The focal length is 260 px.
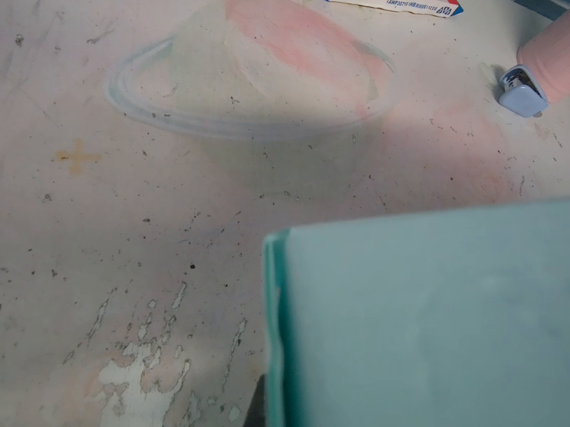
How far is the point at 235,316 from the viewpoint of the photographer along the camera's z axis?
173 mm

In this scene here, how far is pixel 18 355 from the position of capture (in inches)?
5.19

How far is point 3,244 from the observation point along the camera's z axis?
0.475ft

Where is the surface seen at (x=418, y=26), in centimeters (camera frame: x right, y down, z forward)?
(16.1, -20.9, 33.7)

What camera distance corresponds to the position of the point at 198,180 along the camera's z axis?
192 mm

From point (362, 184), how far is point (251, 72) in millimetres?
135

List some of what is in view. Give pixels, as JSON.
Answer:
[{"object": "blurred teal panel", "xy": [482, 323]}]

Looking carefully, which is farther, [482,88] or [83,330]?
[482,88]

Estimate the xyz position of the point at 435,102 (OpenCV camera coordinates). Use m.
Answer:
(0.169, -0.116, 0.308)

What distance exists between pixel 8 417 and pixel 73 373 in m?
0.032

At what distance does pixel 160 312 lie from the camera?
159mm

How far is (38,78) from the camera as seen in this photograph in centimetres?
17.8

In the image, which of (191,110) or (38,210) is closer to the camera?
(38,210)

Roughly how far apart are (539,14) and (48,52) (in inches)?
25.94

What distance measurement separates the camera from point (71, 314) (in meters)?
0.145

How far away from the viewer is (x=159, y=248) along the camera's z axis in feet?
0.558

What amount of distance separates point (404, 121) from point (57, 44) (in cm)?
29.9
